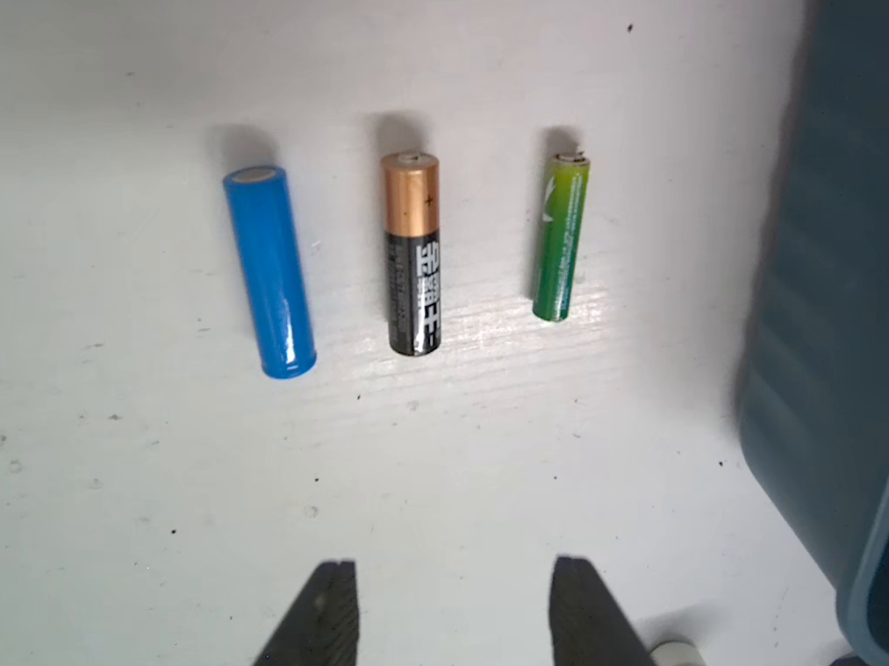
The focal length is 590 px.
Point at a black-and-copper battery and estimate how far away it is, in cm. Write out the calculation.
Location: (407, 168)
Edge pixels: (409, 151), (414, 355)
Span in the image = √((414 - 409)² + (355 - 151)²) = 204 px
Physical span ≈ 4.9 cm
Depth = focal length × physical span / span in the image = 590 × 4.9 / 204 = 14.2 cm
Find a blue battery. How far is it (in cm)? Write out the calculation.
Location: (261, 208)
Edge pixels: (252, 167), (296, 376)
Span in the image = √((296 - 252)² + (376 - 167)²) = 214 px
Physical span ≈ 4.9 cm
Depth = focal length × physical span / span in the image = 590 × 4.9 / 214 = 13.5 cm
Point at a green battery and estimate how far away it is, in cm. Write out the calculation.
Location: (570, 168)
Edge pixels: (546, 320), (570, 153)
Span in the image = √((570 - 546)² + (320 - 153)²) = 169 px
Physical span ≈ 4.3 cm
Depth = focal length × physical span / span in the image = 590 × 4.3 / 169 = 15.0 cm
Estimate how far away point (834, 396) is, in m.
0.147
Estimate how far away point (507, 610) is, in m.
0.220
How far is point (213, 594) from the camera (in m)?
0.186
